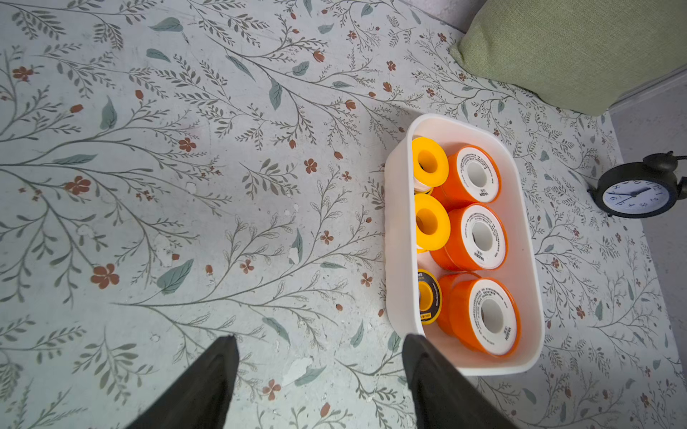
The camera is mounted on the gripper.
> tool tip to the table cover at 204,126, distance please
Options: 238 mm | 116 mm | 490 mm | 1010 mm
238 mm
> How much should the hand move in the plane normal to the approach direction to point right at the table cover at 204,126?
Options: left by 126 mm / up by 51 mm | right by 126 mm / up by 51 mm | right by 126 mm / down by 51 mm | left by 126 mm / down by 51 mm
left by 126 mm / up by 51 mm
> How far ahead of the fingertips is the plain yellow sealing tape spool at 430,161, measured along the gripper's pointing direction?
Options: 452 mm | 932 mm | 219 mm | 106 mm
219 mm
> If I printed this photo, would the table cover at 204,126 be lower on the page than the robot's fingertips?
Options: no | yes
no
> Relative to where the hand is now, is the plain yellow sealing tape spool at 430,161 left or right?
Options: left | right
right
